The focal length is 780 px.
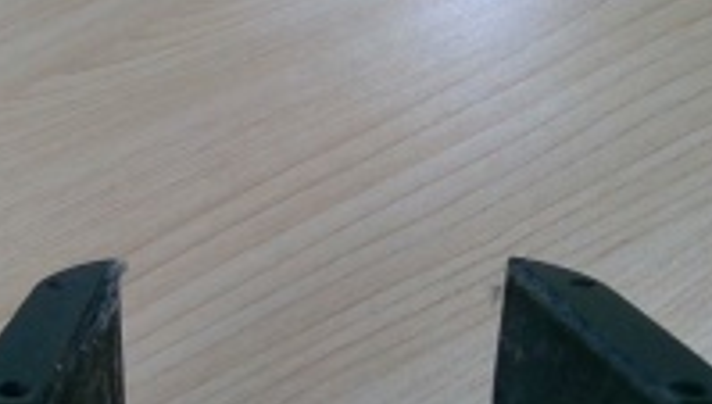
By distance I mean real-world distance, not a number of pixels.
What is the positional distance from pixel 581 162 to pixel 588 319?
14.2 cm

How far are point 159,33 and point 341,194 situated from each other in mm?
117

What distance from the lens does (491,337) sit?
0.19 metres

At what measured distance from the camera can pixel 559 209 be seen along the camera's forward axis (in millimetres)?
215

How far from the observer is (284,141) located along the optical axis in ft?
0.81

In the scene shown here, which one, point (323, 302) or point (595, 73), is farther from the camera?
point (595, 73)

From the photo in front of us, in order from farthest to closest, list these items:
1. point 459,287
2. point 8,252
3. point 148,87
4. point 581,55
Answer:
point 148,87, point 581,55, point 8,252, point 459,287

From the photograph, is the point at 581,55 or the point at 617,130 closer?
the point at 617,130

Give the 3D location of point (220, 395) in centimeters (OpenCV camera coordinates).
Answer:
(-3.4, 4.8, 18.9)

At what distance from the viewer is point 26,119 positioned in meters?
0.27

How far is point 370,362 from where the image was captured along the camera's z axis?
0.19m

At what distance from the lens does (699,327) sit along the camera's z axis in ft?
0.62

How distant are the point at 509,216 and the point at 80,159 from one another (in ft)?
0.46

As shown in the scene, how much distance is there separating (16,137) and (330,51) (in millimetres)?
116

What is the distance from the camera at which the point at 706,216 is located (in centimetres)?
20.9

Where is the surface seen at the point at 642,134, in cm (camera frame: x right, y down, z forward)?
(7.7, -1.8, 23.0)

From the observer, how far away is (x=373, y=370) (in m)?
0.19

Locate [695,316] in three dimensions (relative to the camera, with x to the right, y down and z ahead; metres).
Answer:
(0.077, 0.027, 0.190)

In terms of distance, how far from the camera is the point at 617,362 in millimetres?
82

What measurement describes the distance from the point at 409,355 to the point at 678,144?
0.311ft

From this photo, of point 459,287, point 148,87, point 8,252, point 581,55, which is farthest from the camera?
point 148,87

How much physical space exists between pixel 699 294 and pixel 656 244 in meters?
0.02

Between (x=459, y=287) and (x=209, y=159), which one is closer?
(x=459, y=287)
